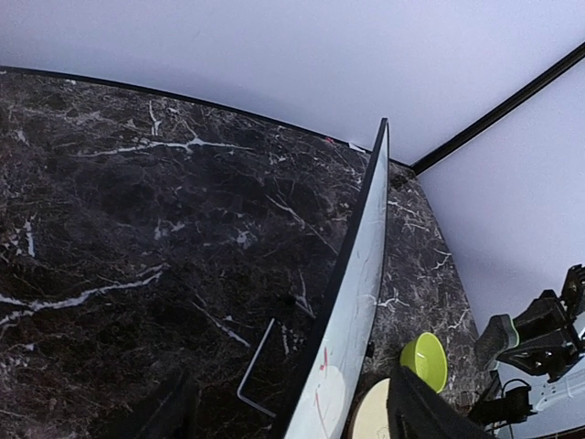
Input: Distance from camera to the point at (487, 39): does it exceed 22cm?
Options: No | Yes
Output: Yes
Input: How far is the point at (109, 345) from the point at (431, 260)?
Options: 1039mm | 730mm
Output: 730mm
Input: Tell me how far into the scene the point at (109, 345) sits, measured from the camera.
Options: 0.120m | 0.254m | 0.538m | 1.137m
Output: 0.254m
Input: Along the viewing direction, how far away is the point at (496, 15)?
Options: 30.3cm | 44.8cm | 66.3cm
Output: 44.8cm
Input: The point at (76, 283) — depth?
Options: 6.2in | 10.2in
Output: 10.2in
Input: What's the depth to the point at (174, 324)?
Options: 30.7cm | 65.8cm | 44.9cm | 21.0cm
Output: 30.7cm
